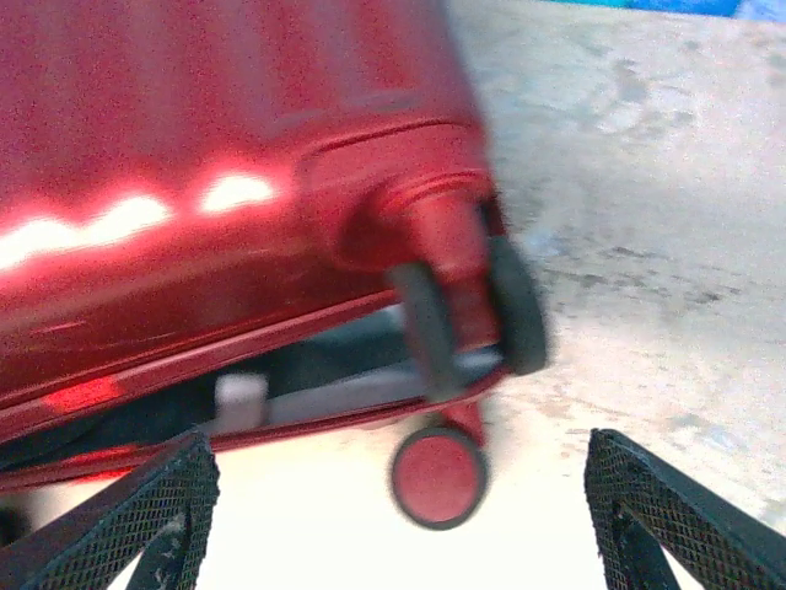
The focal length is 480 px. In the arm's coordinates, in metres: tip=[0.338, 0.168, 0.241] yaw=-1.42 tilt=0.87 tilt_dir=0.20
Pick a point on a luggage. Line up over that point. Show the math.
Luggage: at (184, 148)
Where the gripper would land: (424, 476)
Error right in the image ≈ -0.071 m
Error up in the image ≈ 0.097 m
Image right, in the arm's axes = (cos(yaw), sin(yaw)) = (cos(-1.42), sin(-1.42)) = (0.150, -0.989)
Image up, in the arm's axes = (-sin(yaw), cos(yaw)) = (0.989, 0.150)
Move = error right × image right + error up × image up = -0.071 × (0.150, -0.989) + 0.097 × (0.989, 0.150) = (0.085, 0.085) m
New position = tip + move = (0.338, 0.168) + (0.085, 0.085) = (0.423, 0.253) m
Distance to move = √(0.085² + 0.085²) = 0.120 m
Lined up before moving (within 0.02 m)? 0.120 ≥ 0.02, so no
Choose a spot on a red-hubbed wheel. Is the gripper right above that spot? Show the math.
Red-hubbed wheel: at (439, 477)
Where the gripper would land: (424, 476)
Error right in the image ≈ 0.008 m
Error up in the image ≈ 0.000 m
Image right, in the arm's axes = (cos(yaw), sin(yaw)) = (cos(-1.42), sin(-1.42)) = (0.150, -0.989)
Image up, in the arm's axes = (-sin(yaw), cos(yaw)) = (0.989, 0.150)
Move = error right × image right + error up × image up = 0.008 × (0.150, -0.989) + 0.000 × (0.989, 0.150) = (0.001, -0.008) m
New position = tip + move = (0.338, 0.168) + (0.001, -0.008) = (0.339, 0.160) m
Distance to move = √(0.001² + (-0.008)²) = 0.008 m
Lined up (within 0.02 m)? 0.008 < 0.02, so yes
